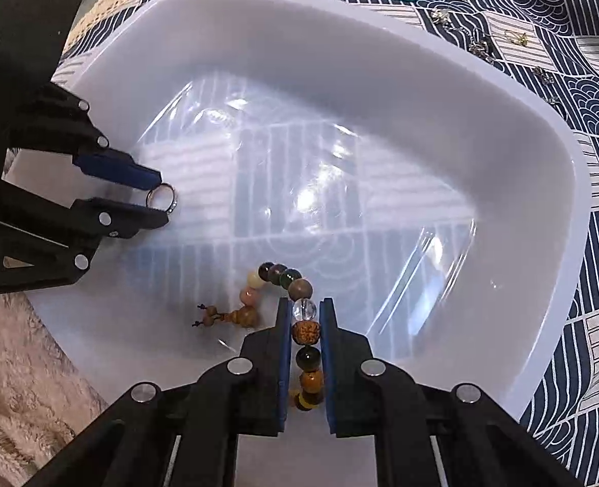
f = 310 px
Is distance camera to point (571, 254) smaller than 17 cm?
Yes.
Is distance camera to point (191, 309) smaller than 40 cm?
Yes.
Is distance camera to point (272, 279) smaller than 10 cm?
No.
